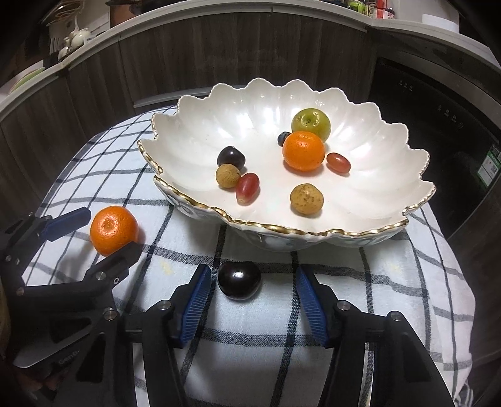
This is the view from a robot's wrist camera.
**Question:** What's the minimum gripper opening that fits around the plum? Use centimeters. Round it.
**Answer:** 3 centimeters

